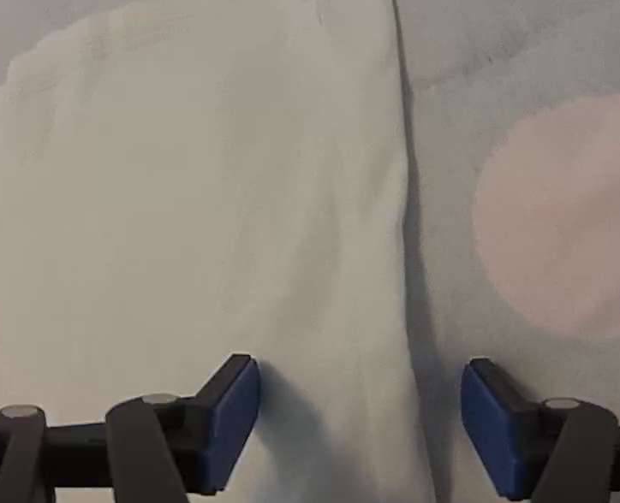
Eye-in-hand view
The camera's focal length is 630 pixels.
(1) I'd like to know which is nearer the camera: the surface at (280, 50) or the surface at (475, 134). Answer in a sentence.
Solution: I'd say the surface at (475, 134).
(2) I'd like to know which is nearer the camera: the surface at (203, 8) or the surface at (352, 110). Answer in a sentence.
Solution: I'd say the surface at (352, 110).
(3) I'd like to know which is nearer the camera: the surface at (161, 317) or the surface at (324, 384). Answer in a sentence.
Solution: I'd say the surface at (324, 384).
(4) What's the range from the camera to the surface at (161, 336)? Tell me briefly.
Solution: 20.3 cm from the camera.
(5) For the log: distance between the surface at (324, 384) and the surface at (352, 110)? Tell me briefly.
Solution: Best guess: 8.4 cm.
